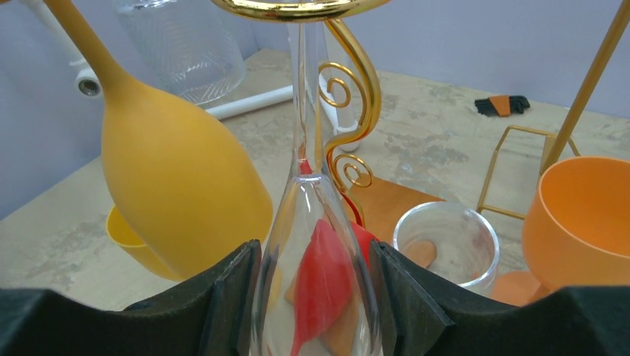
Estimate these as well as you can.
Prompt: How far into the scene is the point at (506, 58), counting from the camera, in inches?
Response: 20.4 inches

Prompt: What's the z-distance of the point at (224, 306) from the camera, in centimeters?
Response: 8.7 centimeters

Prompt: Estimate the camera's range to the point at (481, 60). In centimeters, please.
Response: 54.3 centimeters

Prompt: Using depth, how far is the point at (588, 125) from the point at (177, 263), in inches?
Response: 22.5 inches

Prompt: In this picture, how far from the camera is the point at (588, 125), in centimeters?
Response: 47.1 centimeters

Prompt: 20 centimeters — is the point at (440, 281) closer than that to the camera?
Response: yes

